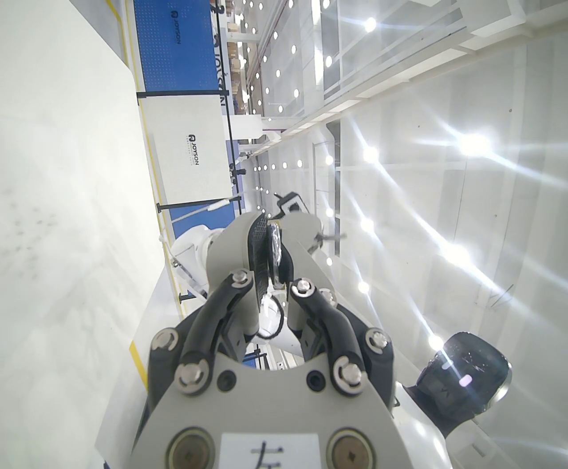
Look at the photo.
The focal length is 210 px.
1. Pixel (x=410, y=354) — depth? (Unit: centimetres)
About 794.7 cm from the camera.
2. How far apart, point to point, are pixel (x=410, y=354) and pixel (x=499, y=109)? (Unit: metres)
Estimated: 8.354 m.
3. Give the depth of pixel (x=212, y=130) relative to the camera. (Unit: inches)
Somewhere near 109.8 in.
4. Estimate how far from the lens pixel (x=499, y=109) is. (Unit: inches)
Its depth is about 174.1 in.
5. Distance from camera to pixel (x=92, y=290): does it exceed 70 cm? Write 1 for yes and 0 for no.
0
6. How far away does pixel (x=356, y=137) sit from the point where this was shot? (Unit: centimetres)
Depth: 825.5 cm.
